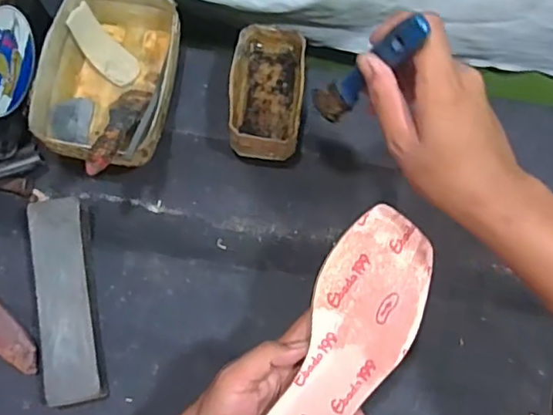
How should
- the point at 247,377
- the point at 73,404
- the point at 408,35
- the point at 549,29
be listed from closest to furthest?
the point at 408,35 → the point at 247,377 → the point at 73,404 → the point at 549,29

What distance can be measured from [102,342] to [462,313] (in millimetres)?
367

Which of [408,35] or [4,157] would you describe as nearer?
[408,35]

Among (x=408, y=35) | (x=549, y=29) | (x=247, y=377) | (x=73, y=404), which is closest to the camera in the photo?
(x=408, y=35)

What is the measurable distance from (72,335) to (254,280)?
0.598 ft

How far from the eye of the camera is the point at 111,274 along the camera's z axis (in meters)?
0.594

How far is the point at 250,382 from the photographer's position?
432 millimetres

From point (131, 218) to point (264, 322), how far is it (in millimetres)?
189

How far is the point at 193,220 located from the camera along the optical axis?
65.4cm

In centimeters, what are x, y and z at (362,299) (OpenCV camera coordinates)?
(6.7, 7.2, 45.3)

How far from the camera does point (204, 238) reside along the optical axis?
0.639 metres

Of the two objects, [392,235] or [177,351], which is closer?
[392,235]

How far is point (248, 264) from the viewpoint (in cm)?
60.9

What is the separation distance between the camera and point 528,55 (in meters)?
0.899

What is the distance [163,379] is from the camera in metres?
0.572

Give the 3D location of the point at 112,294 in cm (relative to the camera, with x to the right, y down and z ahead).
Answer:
(-16.7, 8.8, 59.1)

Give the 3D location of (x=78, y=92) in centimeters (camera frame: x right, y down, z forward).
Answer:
(-21.6, -12.6, 63.3)

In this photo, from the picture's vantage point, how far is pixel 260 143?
22.77 inches

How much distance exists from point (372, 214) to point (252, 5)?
17.13 inches

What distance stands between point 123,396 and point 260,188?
0.256 metres

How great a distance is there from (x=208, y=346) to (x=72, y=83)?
1.037ft

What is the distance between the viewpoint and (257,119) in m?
0.621

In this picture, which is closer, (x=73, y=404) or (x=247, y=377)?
(x=247, y=377)
